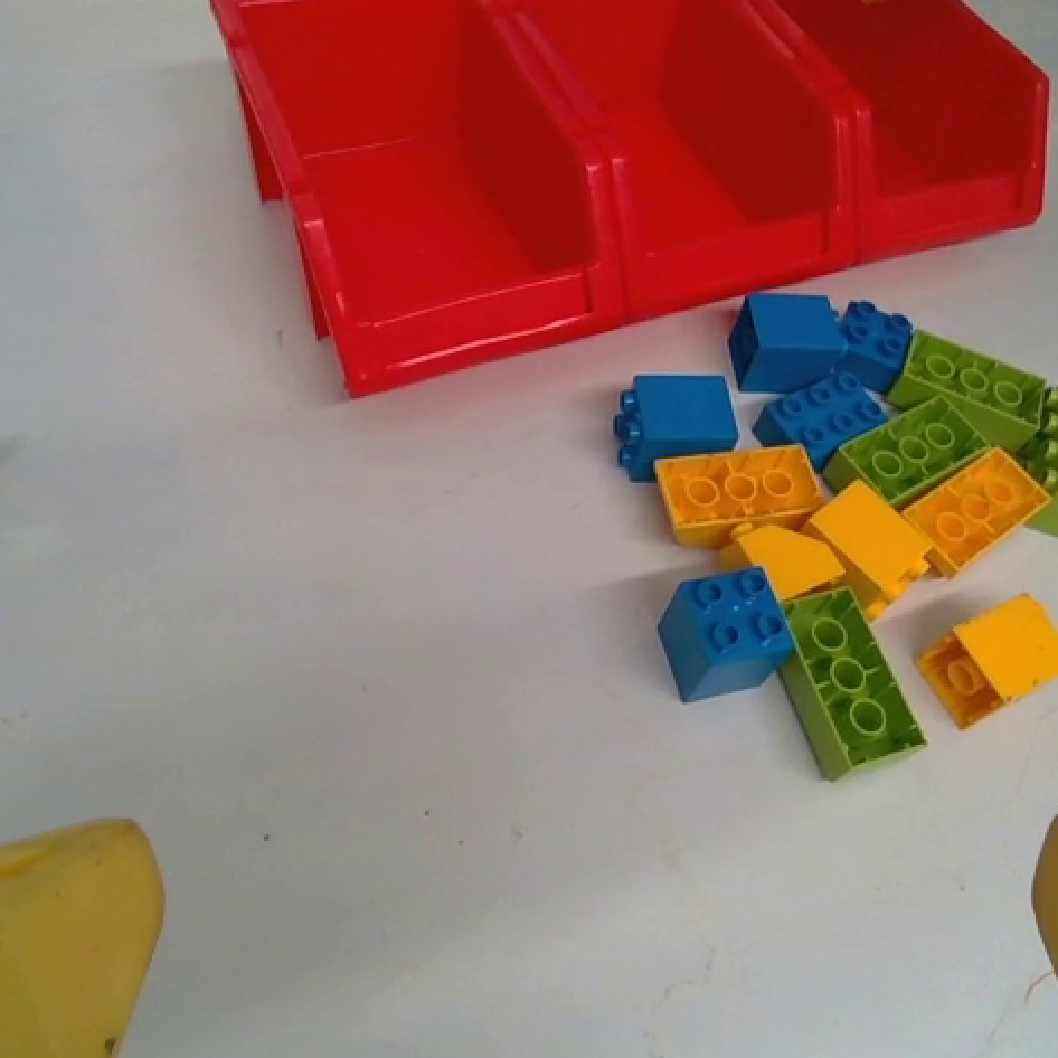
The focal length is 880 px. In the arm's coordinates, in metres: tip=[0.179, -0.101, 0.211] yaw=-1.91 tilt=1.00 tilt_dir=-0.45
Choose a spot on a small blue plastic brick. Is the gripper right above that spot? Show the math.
Small blue plastic brick: pixel (725, 636)
Spot straight below the gripper: (492, 995)
Error right in the picture ≈ 0.070 m
Error up in the picture ≈ 0.104 m
Picture right, in the arm's axes = (cos(yaw), sin(yaw)) = (cos(-1.91), sin(-1.91)) = (-0.333, -0.943)
Picture up, in the arm's axes = (-sin(yaw), cos(yaw)) = (0.943, -0.333)
Move = error right · picture right + error up · picture up = 0.070 · (-0.333, -0.943) + 0.104 · (0.943, -0.333) = (0.075, -0.101) m
New position = tip + move = (0.179, -0.101) + (0.075, -0.101) = (0.254, -0.202) m
Distance to move = √(0.075² + (-0.101)²) = 0.126 m
Lined up (within 0.02 m)? 0.126 ≥ 0.02, so no
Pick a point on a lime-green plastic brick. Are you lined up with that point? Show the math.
Lime-green plastic brick: pixel (855, 714)
Spot straight below the gripper: (492, 995)
Error right in the picture ≈ 0.123 m
Error up in the picture ≈ 0.087 m
Picture right, in the arm's axes = (cos(yaw), sin(yaw)) = (cos(-1.91), sin(-1.91)) = (-0.333, -0.943)
Picture up, in the arm's axes = (-sin(yaw), cos(yaw)) = (0.943, -0.333)
Move = error right · picture right + error up · picture up = 0.123 · (-0.333, -0.943) + 0.087 · (0.943, -0.333) = (0.041, -0.145) m
New position = tip + move = (0.179, -0.101) + (0.041, -0.145) = (0.220, -0.246) m
Distance to move = √(0.041² + (-0.145)²) = 0.151 m
Lined up (within 0.02 m)? 0.151 ≥ 0.02, so no
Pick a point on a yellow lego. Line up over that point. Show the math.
Yellow lego: pixel (716, 493)
Spot straight below the gripper: (492, 995)
Error right in the picture ≈ 0.077 m
Error up in the picture ≈ 0.172 m
Picture right, in the arm's axes = (cos(yaw), sin(yaw)) = (cos(-1.91), sin(-1.91)) = (-0.333, -0.943)
Picture up, in the arm's axes = (-sin(yaw), cos(yaw)) = (0.943, -0.333)
Move = error right · picture right + error up · picture up = 0.077 · (-0.333, -0.943) + 0.172 · (0.943, -0.333) = (0.137, -0.130) m
New position = tip + move = (0.179, -0.101) + (0.137, -0.130) = (0.316, -0.231) m
Distance to move = √(0.137² + (-0.130)²) = 0.189 m
Lined up already (within 0.02 m)? 0.189 ≥ 0.02, so no
